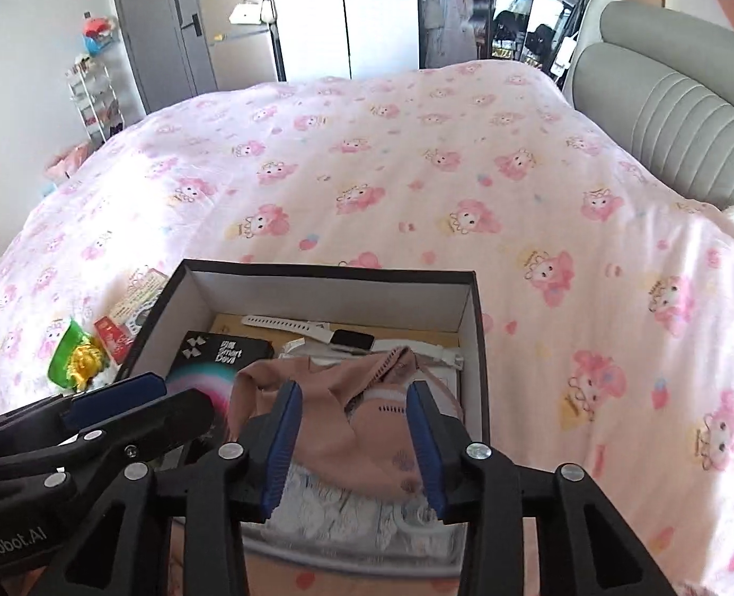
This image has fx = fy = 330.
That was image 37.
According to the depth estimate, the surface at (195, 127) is 780 mm from the camera.
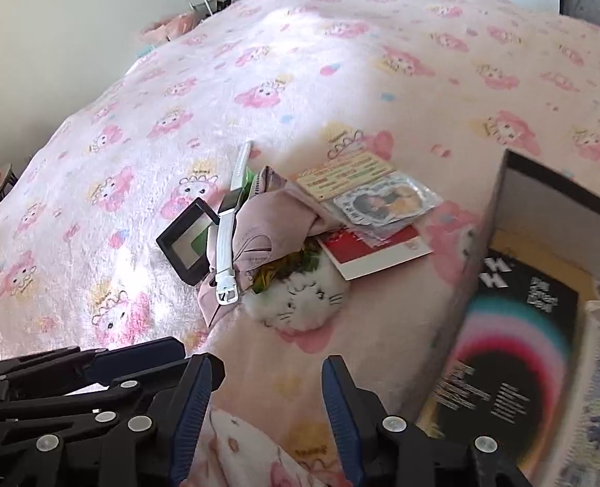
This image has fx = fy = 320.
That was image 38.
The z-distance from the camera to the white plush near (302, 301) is 247 mm.
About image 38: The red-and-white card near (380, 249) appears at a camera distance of 266 mm.
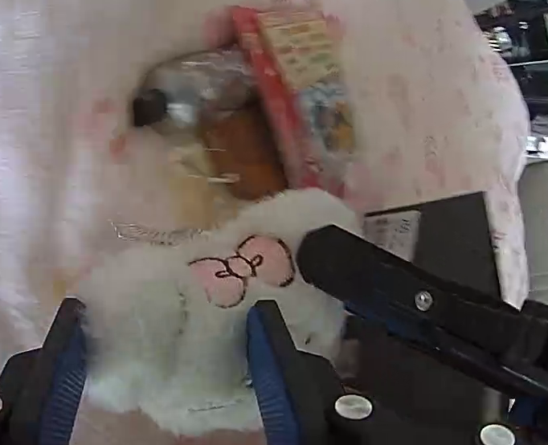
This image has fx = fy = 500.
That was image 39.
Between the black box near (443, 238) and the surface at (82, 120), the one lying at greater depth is the black box near (443, 238).
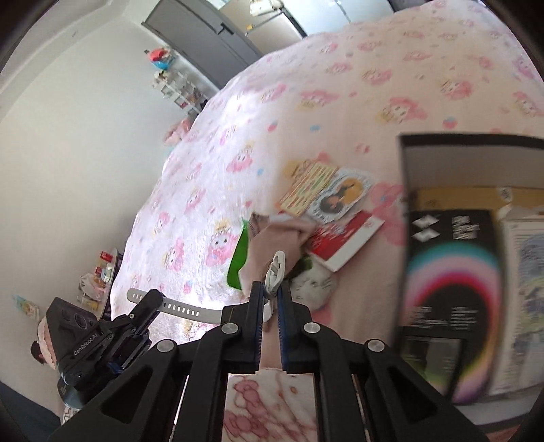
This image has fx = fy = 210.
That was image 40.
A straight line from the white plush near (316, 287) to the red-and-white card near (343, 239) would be 62 mm long.
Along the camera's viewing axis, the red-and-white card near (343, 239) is 226 mm out.
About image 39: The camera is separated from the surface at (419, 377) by 283 mm.
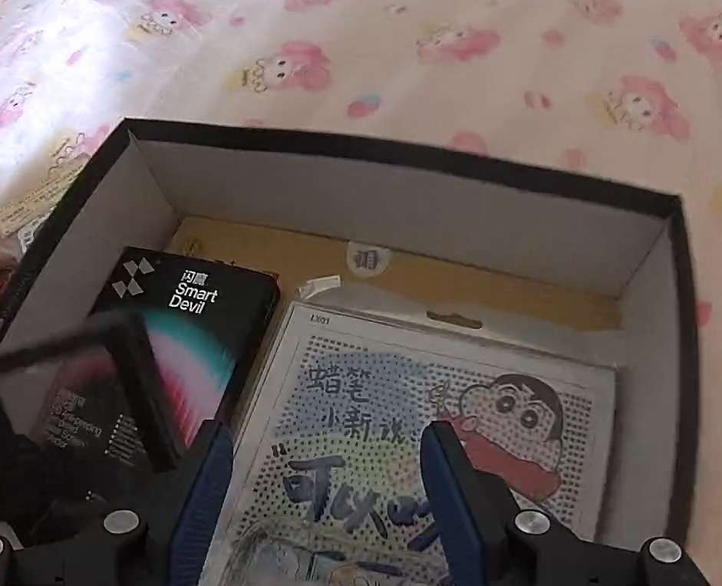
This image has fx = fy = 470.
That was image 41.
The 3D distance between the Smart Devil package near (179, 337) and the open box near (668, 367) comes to 231 mm.
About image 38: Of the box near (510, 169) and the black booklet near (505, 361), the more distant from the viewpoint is the box.
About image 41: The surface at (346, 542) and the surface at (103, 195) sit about 221 mm from each other.
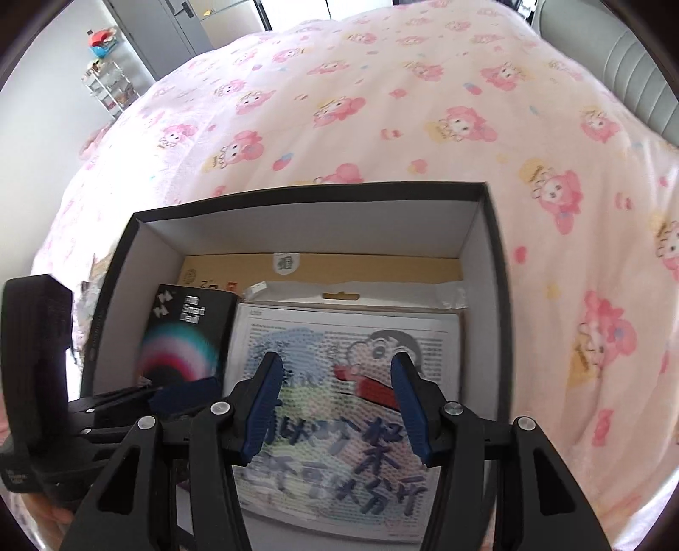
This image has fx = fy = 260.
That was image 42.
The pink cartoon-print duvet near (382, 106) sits 300 mm from the camera.
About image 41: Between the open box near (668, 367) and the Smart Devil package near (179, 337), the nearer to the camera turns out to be the open box.
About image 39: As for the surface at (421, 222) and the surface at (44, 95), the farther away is the surface at (421, 222).
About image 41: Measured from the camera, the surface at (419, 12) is 427 mm away.
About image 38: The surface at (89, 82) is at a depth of 1512 mm.
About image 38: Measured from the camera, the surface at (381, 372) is 222 mm away.
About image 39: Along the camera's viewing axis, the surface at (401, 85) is 549 mm out.
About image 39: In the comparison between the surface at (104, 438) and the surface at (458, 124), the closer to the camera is the surface at (104, 438).
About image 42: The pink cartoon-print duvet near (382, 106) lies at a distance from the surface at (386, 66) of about 167 mm.
